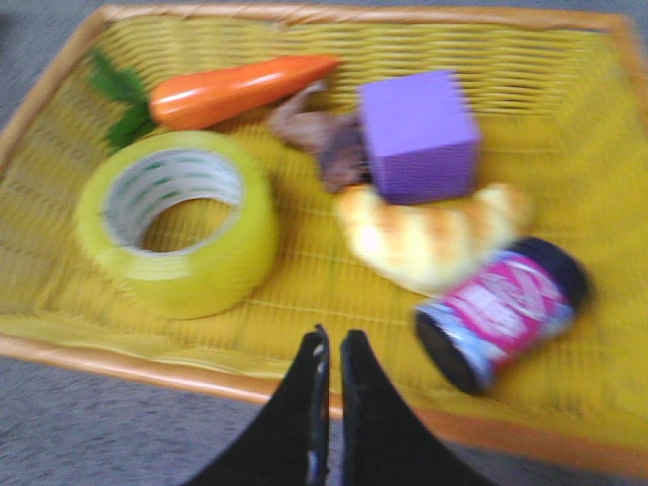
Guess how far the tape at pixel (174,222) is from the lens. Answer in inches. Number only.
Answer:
13.7
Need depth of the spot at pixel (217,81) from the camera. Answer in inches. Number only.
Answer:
14.3
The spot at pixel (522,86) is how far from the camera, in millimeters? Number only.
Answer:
363
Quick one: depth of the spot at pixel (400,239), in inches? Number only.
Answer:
11.1
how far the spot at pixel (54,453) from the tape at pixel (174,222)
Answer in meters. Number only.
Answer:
0.154
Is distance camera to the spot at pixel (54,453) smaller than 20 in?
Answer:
Yes
